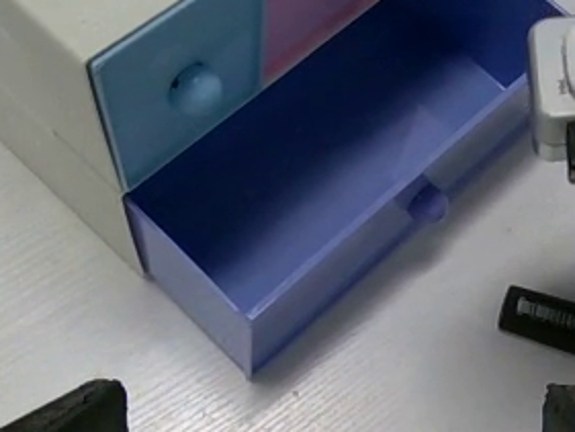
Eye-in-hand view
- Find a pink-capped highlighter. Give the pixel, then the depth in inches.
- I'd need a view that shows the pink-capped highlighter, and this one doesn't.
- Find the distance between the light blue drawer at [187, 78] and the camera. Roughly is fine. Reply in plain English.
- It's 12 inches away.
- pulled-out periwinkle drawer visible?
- yes
